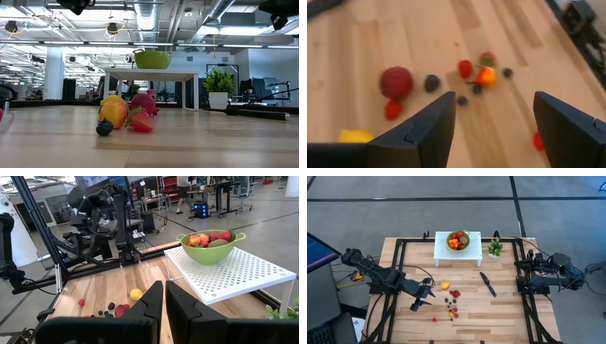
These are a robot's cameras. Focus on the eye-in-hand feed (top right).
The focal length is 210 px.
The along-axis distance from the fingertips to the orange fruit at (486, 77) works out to 7 in.
